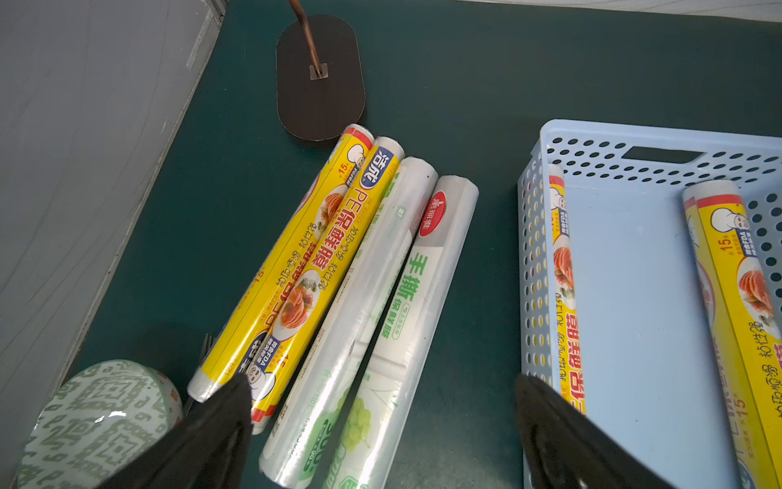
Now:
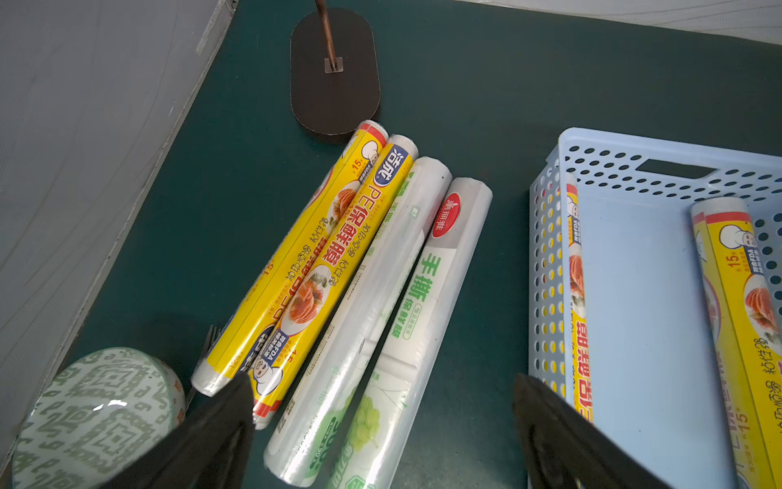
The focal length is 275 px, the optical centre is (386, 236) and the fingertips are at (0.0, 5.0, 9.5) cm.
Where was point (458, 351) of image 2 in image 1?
[450, 349]
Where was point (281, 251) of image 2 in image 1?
[271, 258]
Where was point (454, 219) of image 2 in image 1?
[440, 217]
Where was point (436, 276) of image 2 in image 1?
[423, 275]
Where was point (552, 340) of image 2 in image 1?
[541, 333]
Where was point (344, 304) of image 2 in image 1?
[334, 307]
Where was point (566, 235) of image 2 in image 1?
[550, 228]
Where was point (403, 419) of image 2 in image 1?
[394, 418]
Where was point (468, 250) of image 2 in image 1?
[455, 248]
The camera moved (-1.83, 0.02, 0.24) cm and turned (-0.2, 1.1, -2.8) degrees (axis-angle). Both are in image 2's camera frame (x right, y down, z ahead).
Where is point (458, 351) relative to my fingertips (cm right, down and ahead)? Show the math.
Match in image 1: (450, 349)
Lens distortion: small
With the camera's turn undone = (450, 349) rotated by (0.2, -1.1, 2.8) degrees = (439, 350)
Shift in x = 439 - 458 = -19 px
Pixels from centre = 439 - 386 = 53 px
Depth = (focal length · move right - pixels from centre · move ahead) / shift = (275 · (-1.83) - 53 · 0.24) / (-19) = (-503.25 - 12.72) / (-19) = -515.97 / (-19) = 27.2 cm
Right of the camera ≈ 7.1 cm
Down from the camera ≈ 10.7 cm
Offset = (right, down, depth) - fingertips = (7.1, 10.7, 27.2) - (0.0, 5.0, 9.5) = (7.1, 5.7, 17.7) cm
If I closed now, would that point be between the fingertips? no
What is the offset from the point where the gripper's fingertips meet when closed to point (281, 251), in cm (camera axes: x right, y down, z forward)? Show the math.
Match in image 1: (271, 258)
Lens distortion: small
With the camera's turn undone = (271, 258) rotated by (0.2, -1.1, 2.8) degrees = (264, 251)
Shift in x = 264 - 281 = -17 px
Pixels from centre = 264 - 386 = -122 px
Depth = (focal length · move right - pixels from centre · move ahead) / shift = (275 · (-1.83) - (-122) · 0.24) / (-17) = (-503.25 - (-29.28)) / (-17) = -473.97 / (-17) = 27.9 cm
Right of the camera = (x - centre x) · depth / focal length = (281 - 386) · 27.9 / 275 = -10.7 cm
Down from the camera = (y - centre y) · depth / focal length = (251 - 236) · 27.9 / 275 = 1.5 cm
Offset = (right, down, depth) - fingertips = (-10.7, 1.5, 27.9) - (0.0, 5.0, 9.5) = (-10.7, -3.5, 18.4) cm
If I closed now, would that point be between the fingertips? no
